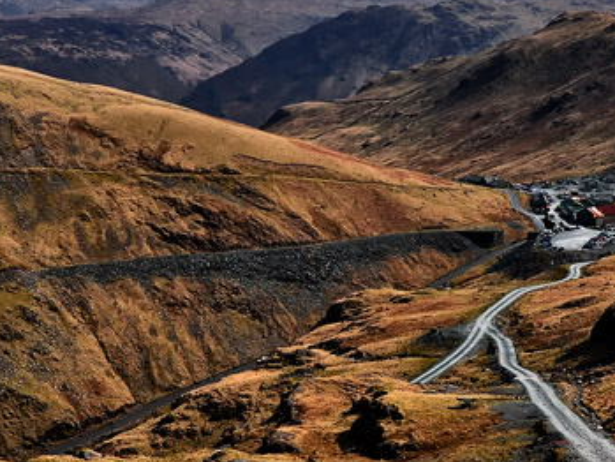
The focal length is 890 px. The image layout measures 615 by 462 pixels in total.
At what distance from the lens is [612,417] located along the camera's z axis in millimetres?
69934

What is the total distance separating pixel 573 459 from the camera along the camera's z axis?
194 ft

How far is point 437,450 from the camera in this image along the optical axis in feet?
233

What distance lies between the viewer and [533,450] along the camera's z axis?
63.7m

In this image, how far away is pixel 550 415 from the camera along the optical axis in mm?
74051

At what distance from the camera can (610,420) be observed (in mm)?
69380

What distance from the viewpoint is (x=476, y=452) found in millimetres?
66723

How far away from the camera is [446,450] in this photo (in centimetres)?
7039
